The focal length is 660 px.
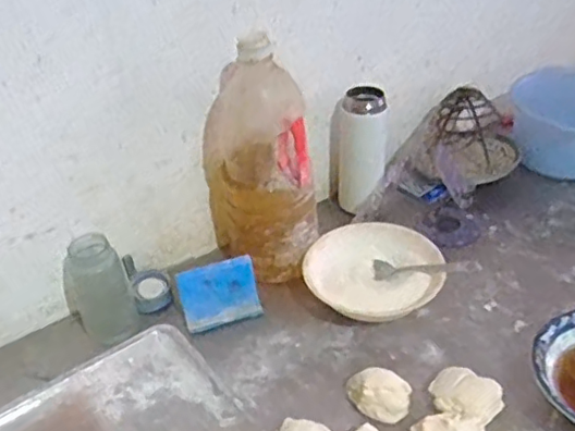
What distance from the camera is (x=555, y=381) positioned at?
2.256 feet

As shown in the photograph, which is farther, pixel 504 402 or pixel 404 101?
pixel 404 101

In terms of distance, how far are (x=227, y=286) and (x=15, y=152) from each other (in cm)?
29.8

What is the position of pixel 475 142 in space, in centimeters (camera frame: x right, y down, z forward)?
(28.8, -11.3, 103.4)

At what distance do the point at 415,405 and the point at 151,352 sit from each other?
0.941 ft

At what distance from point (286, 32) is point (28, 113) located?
342 millimetres

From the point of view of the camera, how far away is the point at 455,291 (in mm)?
848

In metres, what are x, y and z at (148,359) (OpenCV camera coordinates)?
(-0.140, 0.146, 0.655)

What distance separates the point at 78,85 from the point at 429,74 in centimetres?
54.3

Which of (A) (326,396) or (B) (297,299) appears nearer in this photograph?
(A) (326,396)

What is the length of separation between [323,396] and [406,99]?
0.498 metres

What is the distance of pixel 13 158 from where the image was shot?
0.718 meters

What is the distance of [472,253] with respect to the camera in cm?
90.0

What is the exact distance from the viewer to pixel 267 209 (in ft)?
2.666

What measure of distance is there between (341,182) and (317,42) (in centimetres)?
20.8

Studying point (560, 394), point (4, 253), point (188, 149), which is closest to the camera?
point (560, 394)

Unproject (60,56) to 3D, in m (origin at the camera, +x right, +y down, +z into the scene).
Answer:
(-0.244, -0.172, 0.694)

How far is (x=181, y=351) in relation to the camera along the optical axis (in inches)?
25.62

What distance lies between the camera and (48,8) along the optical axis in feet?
2.178

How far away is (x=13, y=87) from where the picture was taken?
26.82 inches

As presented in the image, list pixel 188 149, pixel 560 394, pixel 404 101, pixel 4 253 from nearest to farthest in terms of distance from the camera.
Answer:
pixel 560 394 → pixel 4 253 → pixel 188 149 → pixel 404 101

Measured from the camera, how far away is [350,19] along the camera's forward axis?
89.6 cm
